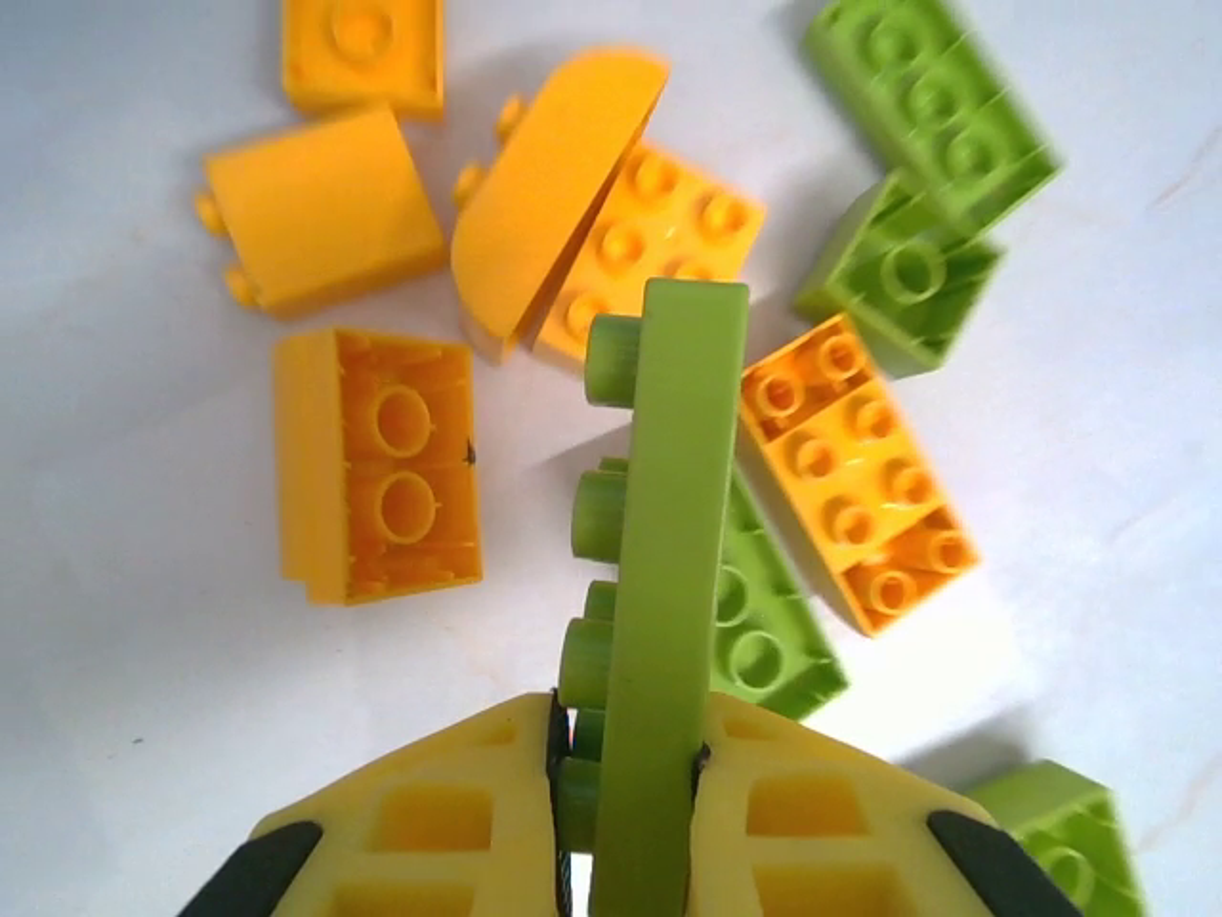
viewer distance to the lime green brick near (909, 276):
0.167 m
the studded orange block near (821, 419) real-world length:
0.061 m
